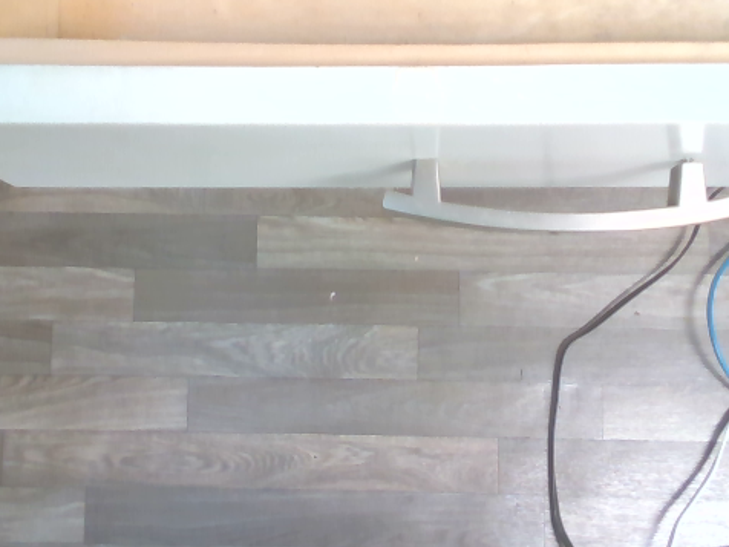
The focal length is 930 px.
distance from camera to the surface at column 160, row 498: 43.0 in.
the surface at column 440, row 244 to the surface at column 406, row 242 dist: 1.6 in.
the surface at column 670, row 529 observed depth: 43.3 in.
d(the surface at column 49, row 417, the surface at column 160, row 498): 6.4 in.
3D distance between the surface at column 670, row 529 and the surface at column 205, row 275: 24.1 in.
